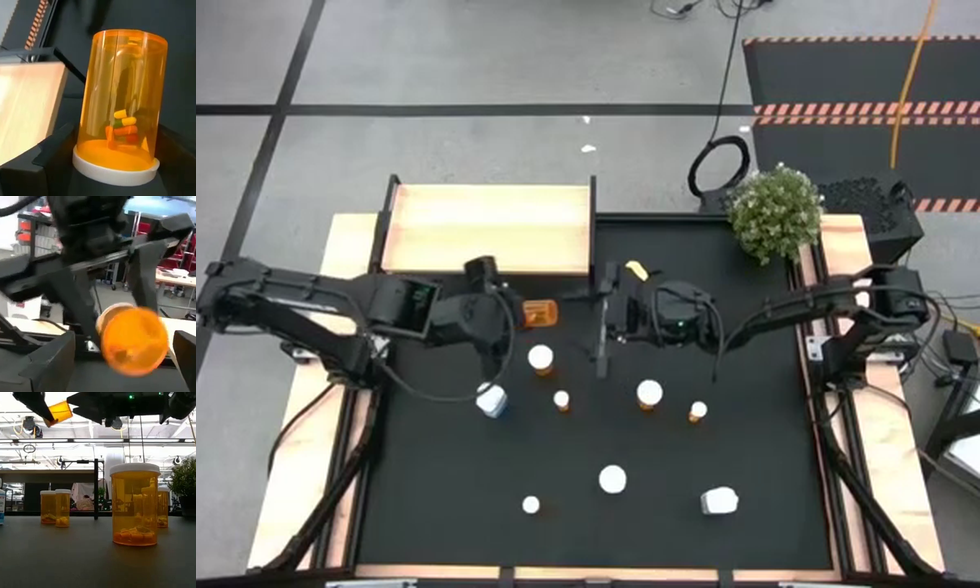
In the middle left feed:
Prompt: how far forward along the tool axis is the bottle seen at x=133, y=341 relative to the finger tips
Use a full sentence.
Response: The remaining forward travel before the fingers are even with the bottle seen at x=133, y=341 is 0.5 centimetres.

